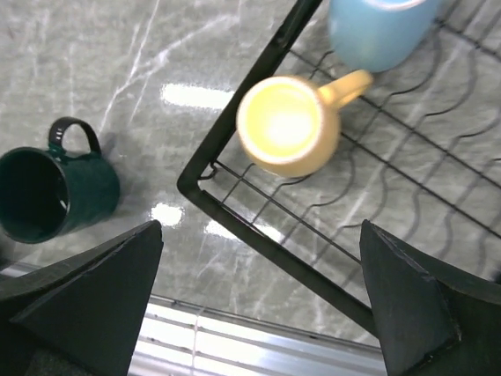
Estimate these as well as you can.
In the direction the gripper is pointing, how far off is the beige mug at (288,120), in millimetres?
94 mm
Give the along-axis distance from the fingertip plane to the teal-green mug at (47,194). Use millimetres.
148 mm
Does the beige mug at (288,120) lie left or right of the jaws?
right
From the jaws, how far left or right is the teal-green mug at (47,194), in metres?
0.236 m to the left
